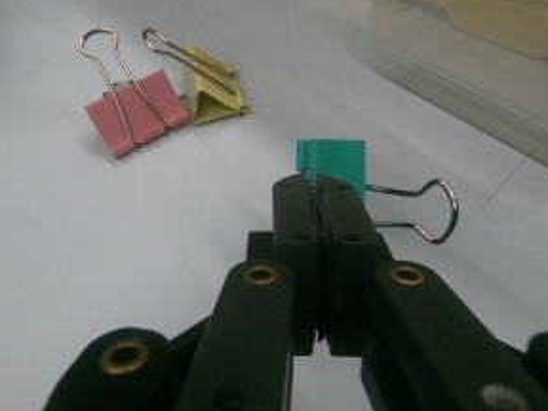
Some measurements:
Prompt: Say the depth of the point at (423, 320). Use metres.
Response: Around 0.06 m.

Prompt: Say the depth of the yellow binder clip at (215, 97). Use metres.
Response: Around 0.20 m.

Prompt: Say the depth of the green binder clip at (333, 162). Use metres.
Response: Around 0.12 m.

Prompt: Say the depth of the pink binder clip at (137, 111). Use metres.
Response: Around 0.20 m.

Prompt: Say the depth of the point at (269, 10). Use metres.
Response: Around 0.27 m.

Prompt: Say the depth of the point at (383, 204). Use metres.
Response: Around 0.17 m.

